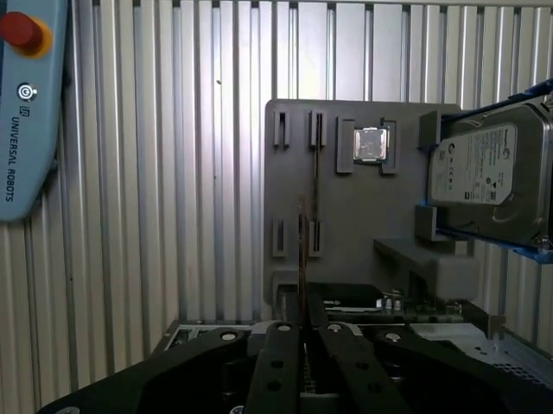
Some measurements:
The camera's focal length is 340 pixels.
**Question:** Does the square metal processor socket fit in 2 cm of space side to side?
**Answer:** No

**Question:** Say which is more distant from the camera: the square metal processor socket or the hard drive.
**Answer:** The square metal processor socket

**Question:** How long would a straight line from the hard drive at pixel (490, 161) to the square metal processor socket at pixel (371, 140) be?
**Answer:** About 11.1 cm

